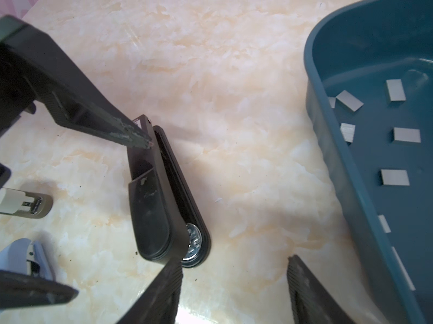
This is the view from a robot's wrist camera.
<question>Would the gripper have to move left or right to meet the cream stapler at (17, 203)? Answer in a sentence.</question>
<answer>To reach the cream stapler at (17, 203), the hand has to go left.</answer>
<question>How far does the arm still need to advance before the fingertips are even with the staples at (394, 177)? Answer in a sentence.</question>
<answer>Depth-wise, along the approach, the staples at (394, 177) lies in front of the fingers by 6.6 cm.</answer>
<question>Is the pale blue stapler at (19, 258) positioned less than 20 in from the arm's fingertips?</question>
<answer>Yes.</answer>
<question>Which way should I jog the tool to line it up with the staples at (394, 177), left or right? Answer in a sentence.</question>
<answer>From the hand's current position, the staples at (394, 177) is to the right.</answer>
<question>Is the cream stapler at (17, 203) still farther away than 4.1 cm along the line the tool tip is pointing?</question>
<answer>Yes.</answer>
